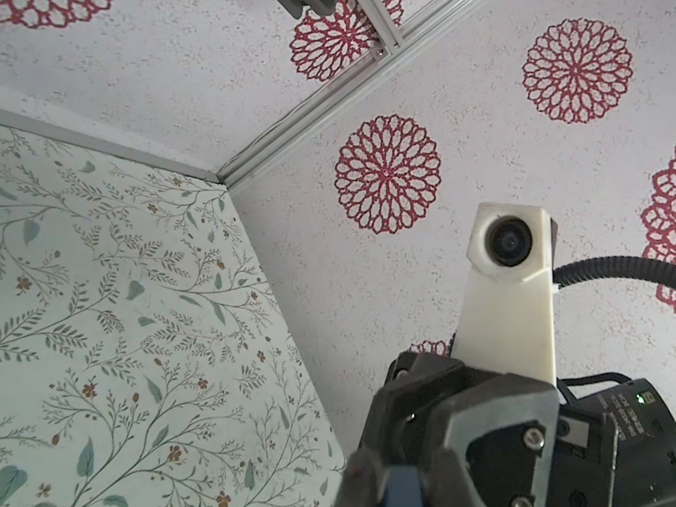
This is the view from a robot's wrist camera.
Along the camera's viewing axis, the spot at pixel column 446, row 215 is 29.3 in out.
Along the camera's viewing axis, the spot at pixel column 191, row 2 is 22.2 in out.
Along the camera's viewing axis, the spot at pixel column 163, row 436 is 20.1 in out.
Along the camera's viewing axis, the spot at pixel column 81, row 205 is 22.9 in out.
Along the camera's viewing axis, the spot at pixel column 663, row 313 is 23.2 in out.
